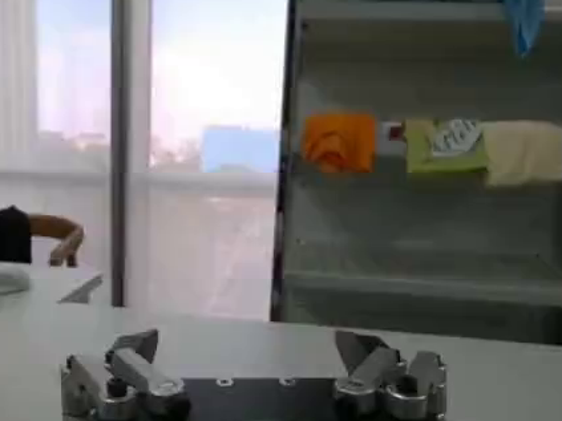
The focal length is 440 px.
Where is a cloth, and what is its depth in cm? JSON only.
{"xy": [340, 136], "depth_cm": 112.4}
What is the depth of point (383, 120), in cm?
149.9
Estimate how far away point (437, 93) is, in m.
1.459
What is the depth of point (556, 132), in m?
1.069
